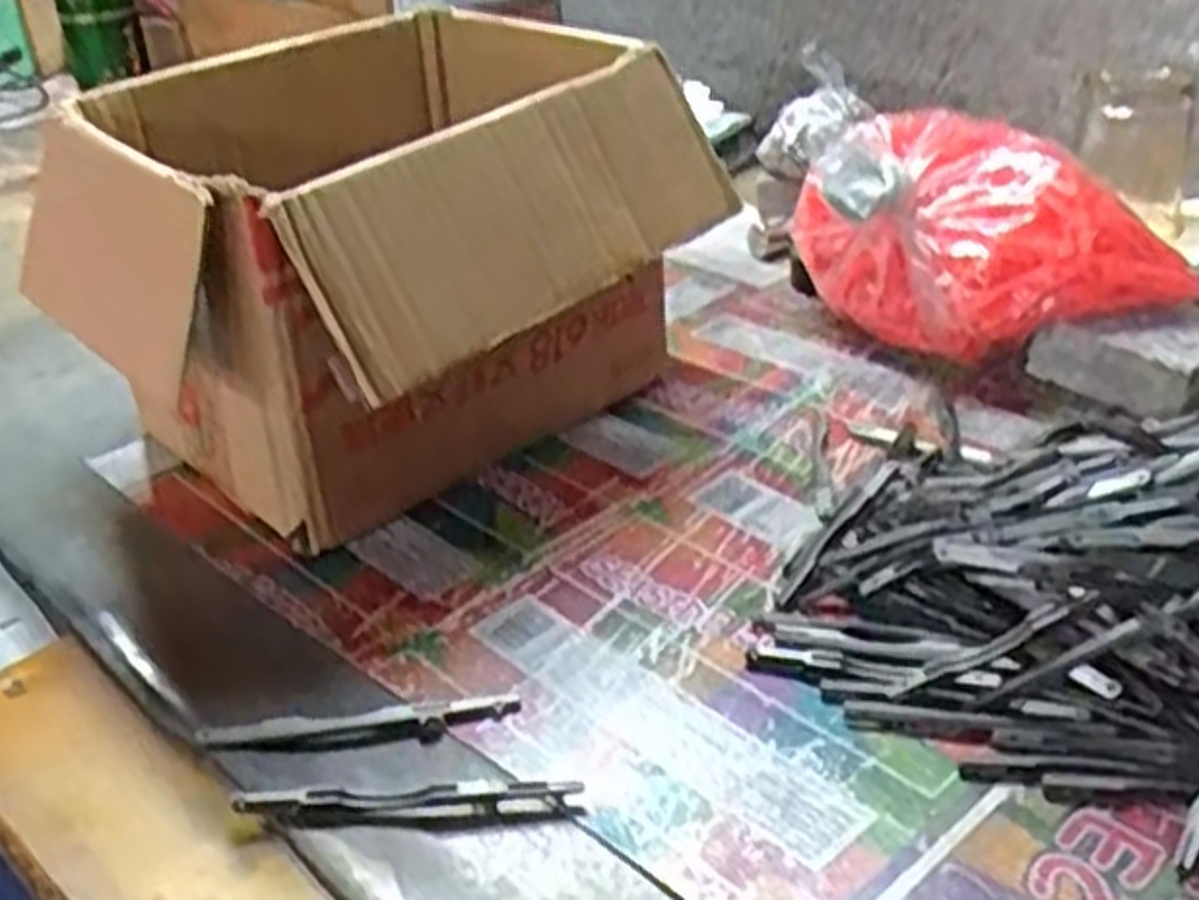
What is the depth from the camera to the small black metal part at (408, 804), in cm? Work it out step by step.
Edge pixels: (233, 809), (583, 793)
Actual size parallel to the image plane: about 10.3 cm
Size in the image = sqrt((583 - 233)^2 + (809 - 793)^2) = 350 px
Focal length: about 1270 px
Distance from the camera = focal length * actual size / size in the image = 1270 * 10.3 / 350 = 37.4 cm
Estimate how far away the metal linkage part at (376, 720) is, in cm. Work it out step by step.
Edge pixels: (196, 745), (518, 710)
Actual size parallel to the image plane: about 10.4 cm
Size in the image = sqrt((518 - 196)^2 + (745 - 710)^2) = 324 px
Distance from the camera = focal length * actual size / size in the image = 1270 * 10.4 / 324 = 40.8 cm
